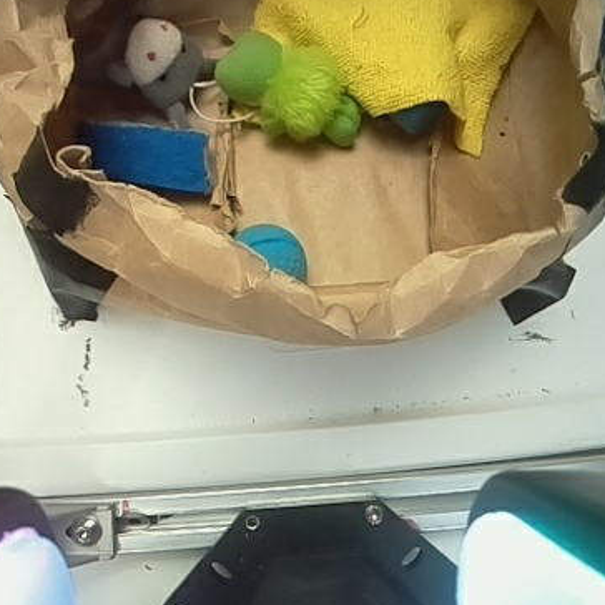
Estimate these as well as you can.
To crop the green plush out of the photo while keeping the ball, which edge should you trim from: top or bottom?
top

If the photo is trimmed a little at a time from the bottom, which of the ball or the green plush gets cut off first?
the ball

